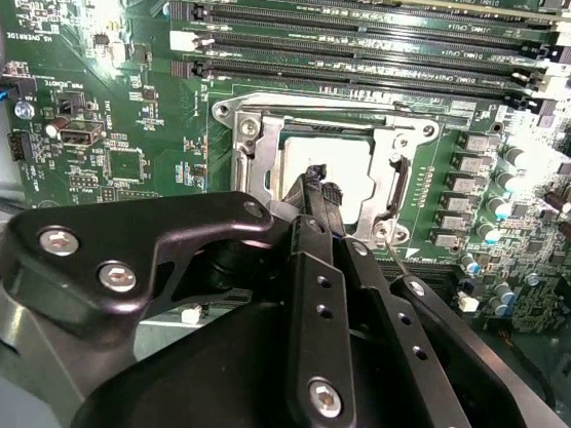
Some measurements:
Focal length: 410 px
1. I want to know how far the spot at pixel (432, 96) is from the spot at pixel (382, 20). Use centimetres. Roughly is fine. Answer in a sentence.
The segment joining the spot at pixel (432, 96) and the spot at pixel (382, 20) has a length of 4 centimetres.
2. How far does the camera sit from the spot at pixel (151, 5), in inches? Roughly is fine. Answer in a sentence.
The spot at pixel (151, 5) is at a depth of 6 inches.
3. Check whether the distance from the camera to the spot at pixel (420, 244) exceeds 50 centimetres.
Nope.
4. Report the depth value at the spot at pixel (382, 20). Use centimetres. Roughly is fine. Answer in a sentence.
Seen from the camera, the spot at pixel (382, 20) lies at a depth of 16 centimetres.
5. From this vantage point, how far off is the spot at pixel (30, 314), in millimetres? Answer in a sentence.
The estimated depth of the spot at pixel (30, 314) from the camera is 67 millimetres.
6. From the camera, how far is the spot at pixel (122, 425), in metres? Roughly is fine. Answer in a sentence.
Seen from the camera, the spot at pixel (122, 425) lies at a depth of 0.05 metres.
